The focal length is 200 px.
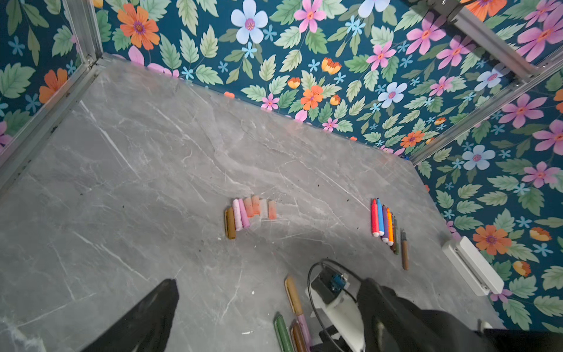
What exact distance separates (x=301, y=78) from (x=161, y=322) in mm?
637

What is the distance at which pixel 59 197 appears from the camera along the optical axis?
29.9 centimetres

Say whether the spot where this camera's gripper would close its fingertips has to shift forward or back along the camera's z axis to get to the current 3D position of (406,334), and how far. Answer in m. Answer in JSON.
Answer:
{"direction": "back", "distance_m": 0.026}

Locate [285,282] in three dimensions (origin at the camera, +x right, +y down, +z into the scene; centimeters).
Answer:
(2.8, 17.9, 36.2)

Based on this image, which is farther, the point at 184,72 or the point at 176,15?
the point at 184,72

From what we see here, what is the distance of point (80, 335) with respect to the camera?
23.6 cm

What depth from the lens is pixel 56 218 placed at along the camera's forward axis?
285 millimetres

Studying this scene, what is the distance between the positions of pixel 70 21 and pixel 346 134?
0.83 meters

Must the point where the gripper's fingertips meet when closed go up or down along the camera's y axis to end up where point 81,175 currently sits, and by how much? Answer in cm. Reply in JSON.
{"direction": "up", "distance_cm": 5.6}

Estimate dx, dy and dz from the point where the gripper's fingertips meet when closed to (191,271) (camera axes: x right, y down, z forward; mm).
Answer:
(-125, 89, 223)

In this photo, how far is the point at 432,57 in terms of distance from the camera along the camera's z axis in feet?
1.88

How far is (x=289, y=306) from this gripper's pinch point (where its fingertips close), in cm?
30.3

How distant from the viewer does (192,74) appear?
0.57 m

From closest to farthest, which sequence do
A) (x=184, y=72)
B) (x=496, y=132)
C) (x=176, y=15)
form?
(x=176, y=15) < (x=184, y=72) < (x=496, y=132)

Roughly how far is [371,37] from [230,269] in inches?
24.94

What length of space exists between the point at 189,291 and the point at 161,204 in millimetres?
147

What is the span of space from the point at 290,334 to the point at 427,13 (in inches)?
29.21

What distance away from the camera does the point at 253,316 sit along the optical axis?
1.043 ft

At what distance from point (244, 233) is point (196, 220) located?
92 mm

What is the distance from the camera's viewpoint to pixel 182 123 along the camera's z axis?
0.47 metres

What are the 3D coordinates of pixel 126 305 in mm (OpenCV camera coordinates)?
(-194, 161, 265)

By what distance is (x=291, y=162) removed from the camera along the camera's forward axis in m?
0.55

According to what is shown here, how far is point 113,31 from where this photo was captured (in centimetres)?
47.9

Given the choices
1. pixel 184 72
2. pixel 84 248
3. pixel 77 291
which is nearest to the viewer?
pixel 77 291

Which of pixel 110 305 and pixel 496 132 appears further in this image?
pixel 496 132

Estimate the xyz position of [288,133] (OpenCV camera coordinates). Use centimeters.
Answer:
(5.6, -13.3, 61.6)

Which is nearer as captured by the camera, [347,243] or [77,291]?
[77,291]
